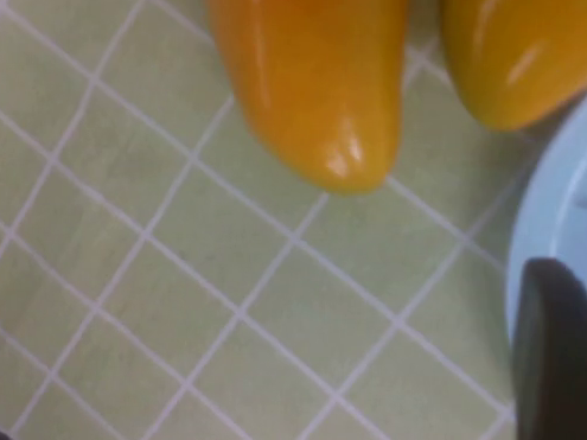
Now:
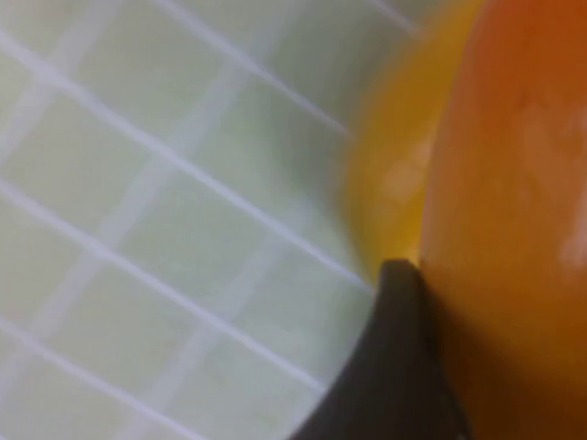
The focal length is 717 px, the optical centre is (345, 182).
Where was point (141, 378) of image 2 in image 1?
[300, 196]
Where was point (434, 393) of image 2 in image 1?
on the gripper
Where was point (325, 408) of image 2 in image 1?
on the gripper
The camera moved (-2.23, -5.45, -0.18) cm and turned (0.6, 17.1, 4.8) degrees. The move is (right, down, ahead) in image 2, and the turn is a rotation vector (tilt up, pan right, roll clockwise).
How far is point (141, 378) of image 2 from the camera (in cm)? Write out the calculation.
Same point in image 1: (300, 196)
Lens distortion: small
Without the rotation = (300, 196) rotated by (-0.6, -17.1, -4.8) degrees = (76, 218)
Disparity in y = 218 - 378 = -160 px
Pixels from centre = 218 - 182 = 36 px
Depth = (focal length * move down - pixels from centre * move ahead) / disparity = (717 * (-5.45) - 36 * (-0.18)) / (-160) = (-3907.65 - (-6.48)) / (-160) = -3901.17 / (-160) = 24.4 cm
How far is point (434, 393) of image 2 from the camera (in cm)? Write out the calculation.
Same point in image 1: it moves with the camera, so can't triangulate
Depth ~ 7.7 cm
